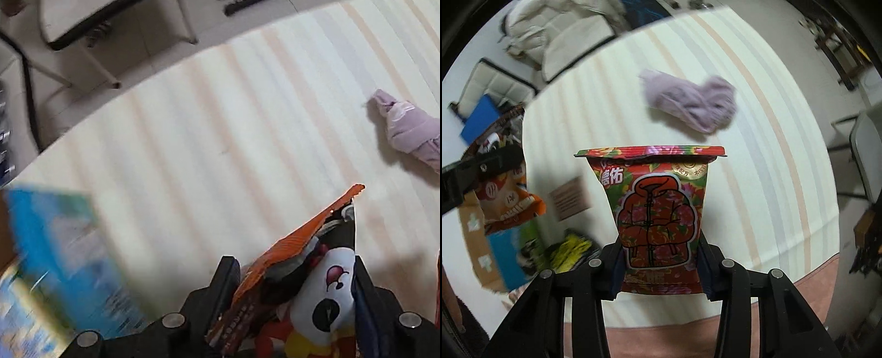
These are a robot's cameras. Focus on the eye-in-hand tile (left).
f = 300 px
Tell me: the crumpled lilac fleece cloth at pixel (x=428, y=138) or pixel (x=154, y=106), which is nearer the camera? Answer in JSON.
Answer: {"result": "crumpled lilac fleece cloth at pixel (x=428, y=138)"}
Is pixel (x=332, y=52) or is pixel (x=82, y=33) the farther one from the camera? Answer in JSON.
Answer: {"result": "pixel (x=82, y=33)"}
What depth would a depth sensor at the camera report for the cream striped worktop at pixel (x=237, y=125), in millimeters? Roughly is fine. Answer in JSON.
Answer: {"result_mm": 259}
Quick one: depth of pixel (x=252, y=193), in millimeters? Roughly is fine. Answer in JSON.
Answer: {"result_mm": 253}
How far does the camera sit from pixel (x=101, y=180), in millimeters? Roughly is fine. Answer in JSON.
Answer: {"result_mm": 269}
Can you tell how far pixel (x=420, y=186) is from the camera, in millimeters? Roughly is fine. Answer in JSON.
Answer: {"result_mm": 235}
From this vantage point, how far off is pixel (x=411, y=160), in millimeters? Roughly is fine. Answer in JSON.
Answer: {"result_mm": 238}
